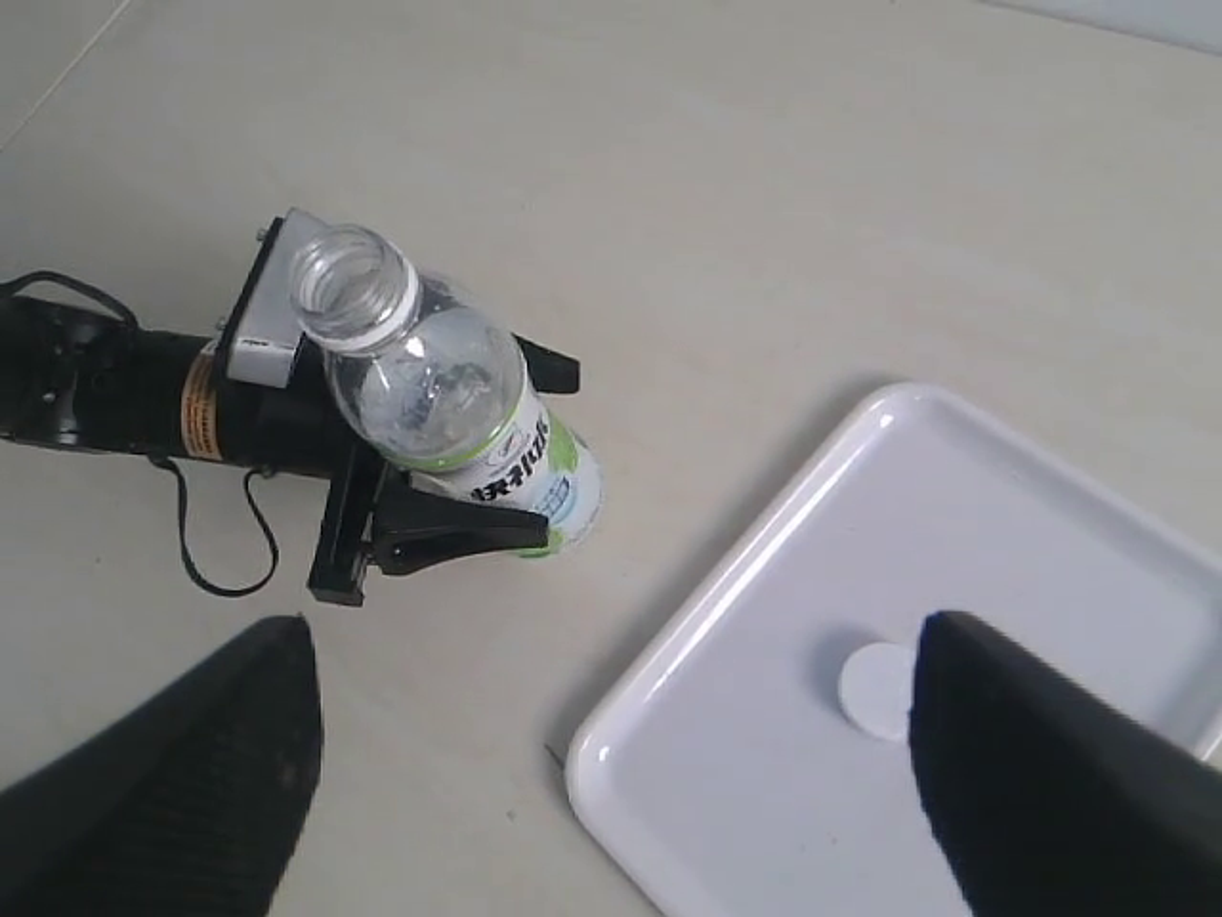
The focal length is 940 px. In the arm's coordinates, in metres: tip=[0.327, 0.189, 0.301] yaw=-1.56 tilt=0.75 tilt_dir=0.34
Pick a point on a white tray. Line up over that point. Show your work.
White tray: pixel (722, 778)
Spot straight below the gripper: (813, 744)
Gap right in the picture ≈ -0.041 m
Gap up in the picture ≈ -0.015 m
Picture right, in the arm's axes = (cos(yaw), sin(yaw)) = (cos(-1.56), sin(-1.56)) = (0.011, -1.000)
Picture up, in the arm's axes = (-sin(yaw), cos(yaw)) = (1.000, 0.011)
Move = gap right × picture right + gap up × picture up = -0.041 × (0.011, -1.000) + (-0.015) × (1.000, 0.011) = (-0.015, 0.041) m
Target = tip + move = (0.327, 0.189) + (-0.015, 0.041) = (0.312, 0.230) m
Length of the move = √((-0.015)² + 0.041²) = 0.044 m
Already lined up (within 0.02 m)? 0.044 ≥ 0.02, so no
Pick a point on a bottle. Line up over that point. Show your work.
Bottle: pixel (430, 383)
Spot straight below the gripper: (813, 744)
Gap right in the picture ≈ -0.099 m
Gap up in the picture ≈ 0.104 m
Picture right, in the arm's axes = (cos(yaw), sin(yaw)) = (cos(-1.56), sin(-1.56)) = (0.011, -1.000)
Picture up, in the arm's axes = (-sin(yaw), cos(yaw)) = (1.000, 0.011)
Move = gap right × picture right + gap up × picture up = -0.099 × (0.011, -1.000) + 0.104 × (1.000, 0.011) = (0.103, 0.100) m
Target = tip + move = (0.327, 0.189) + (0.103, 0.100) = (0.430, 0.289) m
Length of the move = √(0.103² + 0.100²) = 0.144 m
Already lined up (within 0.02 m)? 0.144 ≥ 0.02, so no
